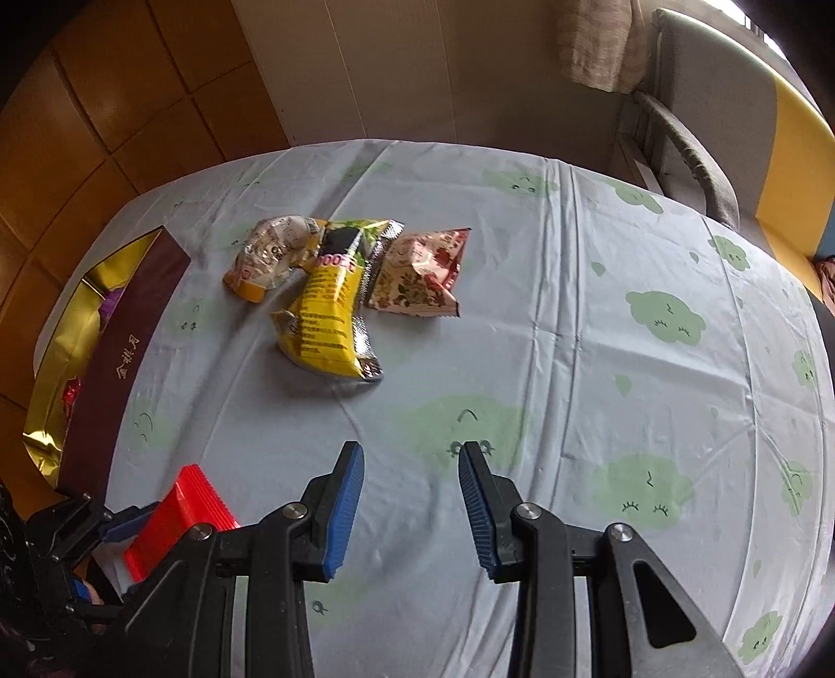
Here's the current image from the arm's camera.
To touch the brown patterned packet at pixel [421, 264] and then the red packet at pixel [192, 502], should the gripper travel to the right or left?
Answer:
left
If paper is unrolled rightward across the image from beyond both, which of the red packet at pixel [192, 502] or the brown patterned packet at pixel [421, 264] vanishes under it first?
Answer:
the red packet
